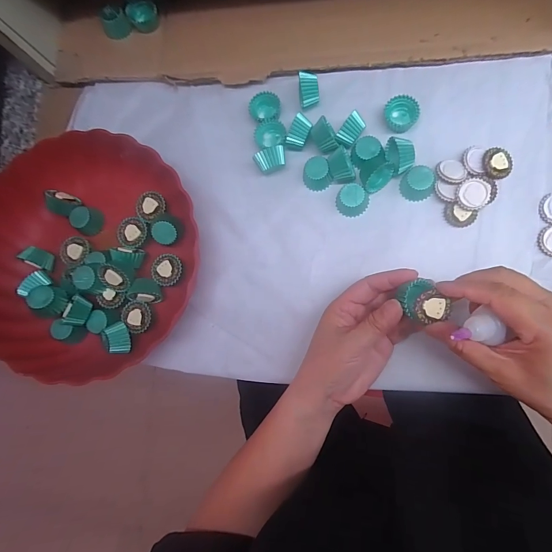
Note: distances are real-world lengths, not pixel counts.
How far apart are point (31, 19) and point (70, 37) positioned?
0.04 metres

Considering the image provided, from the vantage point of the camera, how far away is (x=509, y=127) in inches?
11.89

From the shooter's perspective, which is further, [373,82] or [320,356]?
[373,82]

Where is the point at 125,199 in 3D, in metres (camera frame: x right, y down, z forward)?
(-0.170, -0.086, 0.403)

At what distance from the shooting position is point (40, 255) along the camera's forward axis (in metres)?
0.38

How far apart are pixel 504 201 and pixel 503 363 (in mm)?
162

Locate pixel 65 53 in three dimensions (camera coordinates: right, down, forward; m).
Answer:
(-0.243, -0.260, 0.425)

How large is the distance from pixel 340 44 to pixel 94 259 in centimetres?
34.6

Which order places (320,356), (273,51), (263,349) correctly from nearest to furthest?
(320,356), (263,349), (273,51)

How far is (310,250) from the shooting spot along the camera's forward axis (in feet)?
1.09

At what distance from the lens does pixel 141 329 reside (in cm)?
34.8

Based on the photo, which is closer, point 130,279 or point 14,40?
point 130,279

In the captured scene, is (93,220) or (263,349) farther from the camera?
(93,220)

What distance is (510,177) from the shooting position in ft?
0.96

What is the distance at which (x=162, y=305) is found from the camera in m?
0.36

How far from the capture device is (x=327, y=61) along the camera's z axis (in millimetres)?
355

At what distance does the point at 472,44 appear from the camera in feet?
1.04

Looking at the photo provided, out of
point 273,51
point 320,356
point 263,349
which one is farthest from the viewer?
point 273,51

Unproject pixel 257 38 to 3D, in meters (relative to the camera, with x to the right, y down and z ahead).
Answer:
(-0.018, -0.258, 0.377)

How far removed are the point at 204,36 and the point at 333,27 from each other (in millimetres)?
145

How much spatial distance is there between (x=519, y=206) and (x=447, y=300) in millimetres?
134

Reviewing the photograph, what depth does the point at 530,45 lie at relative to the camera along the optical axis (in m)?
0.30

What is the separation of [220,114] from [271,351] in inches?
10.35
